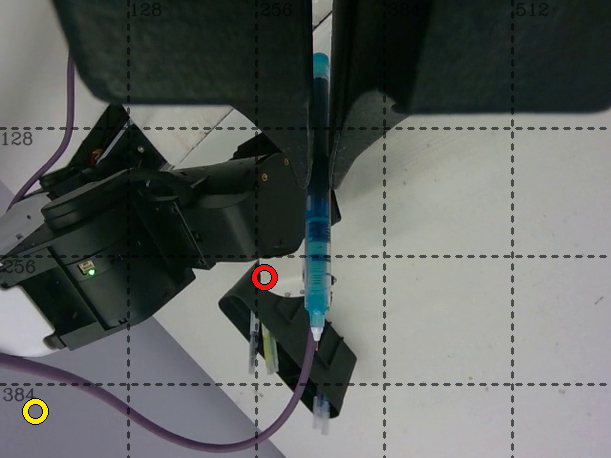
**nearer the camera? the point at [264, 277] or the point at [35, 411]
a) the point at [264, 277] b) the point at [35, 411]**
a)

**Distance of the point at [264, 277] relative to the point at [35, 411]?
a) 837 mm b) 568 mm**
b)

